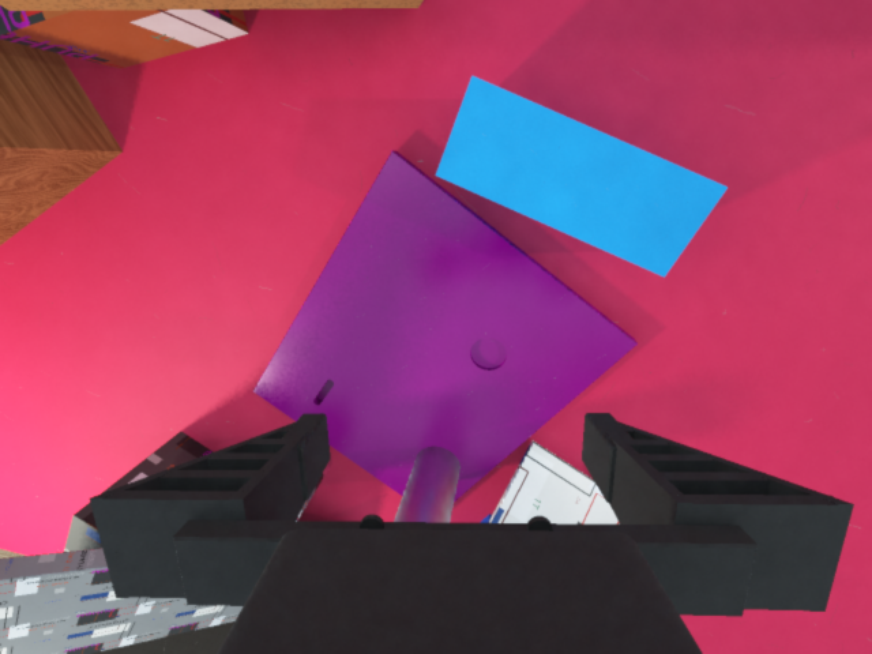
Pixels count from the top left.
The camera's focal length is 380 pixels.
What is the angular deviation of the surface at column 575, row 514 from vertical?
51 deg
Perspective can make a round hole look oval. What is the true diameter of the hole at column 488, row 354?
0.022 m
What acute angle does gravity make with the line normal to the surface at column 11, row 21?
0 deg
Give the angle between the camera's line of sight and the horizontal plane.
65 deg
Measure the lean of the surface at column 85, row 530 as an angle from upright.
89 deg
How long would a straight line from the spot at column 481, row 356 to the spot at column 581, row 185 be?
0.120 m
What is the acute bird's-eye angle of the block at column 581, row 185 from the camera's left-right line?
22 deg
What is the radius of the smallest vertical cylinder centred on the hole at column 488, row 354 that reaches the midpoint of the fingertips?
0.018 m
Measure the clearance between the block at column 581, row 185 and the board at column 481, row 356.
0.010 m
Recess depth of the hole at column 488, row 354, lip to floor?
0.003 m
